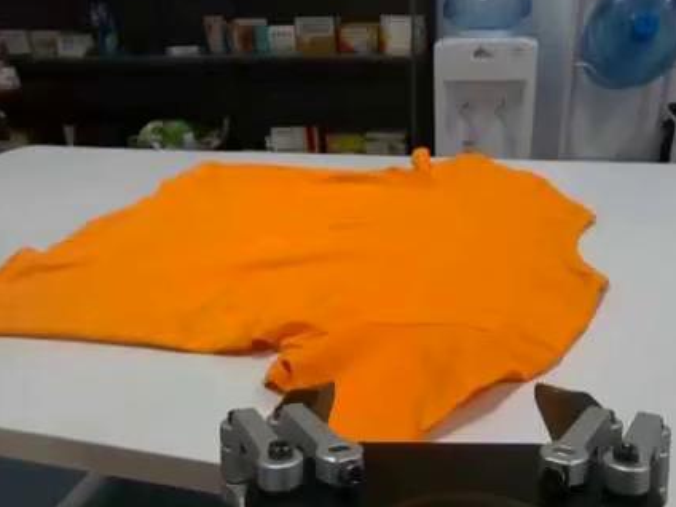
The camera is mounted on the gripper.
Of the two, the surface at (69, 83) and the surface at (383, 273), the farther is the surface at (69, 83).
From the surface at (31, 276) to the surface at (69, 83) it is 213 centimetres.
The offset in depth of the surface at (203, 123) relative to the surface at (31, 276) is 169 centimetres.
The surface at (78, 74) has a depth from the camera of 233 centimetres.
The distance from the camera to the surface at (271, 334) is 39 centimetres.
Looking through the camera, the surface at (246, 405) is about 34 centimetres away.
Straight-line distance, the surface at (78, 74) to the surface at (203, 123): 56 centimetres.
